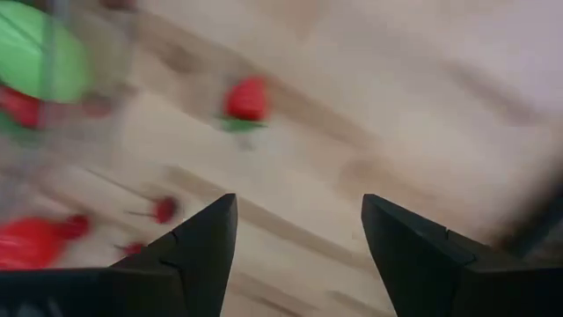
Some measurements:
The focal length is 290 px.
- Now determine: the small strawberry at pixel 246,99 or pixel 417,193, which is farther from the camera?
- Pixel 417,193 is further.
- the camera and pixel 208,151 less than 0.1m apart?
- no
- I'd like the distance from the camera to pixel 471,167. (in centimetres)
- Around 23.1cm.
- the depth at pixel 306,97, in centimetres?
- Pixel 306,97 sits about 21.8cm away.
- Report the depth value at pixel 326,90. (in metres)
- About 0.215m from the camera.
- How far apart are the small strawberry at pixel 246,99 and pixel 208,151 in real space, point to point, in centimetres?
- Roughly 6.2cm.
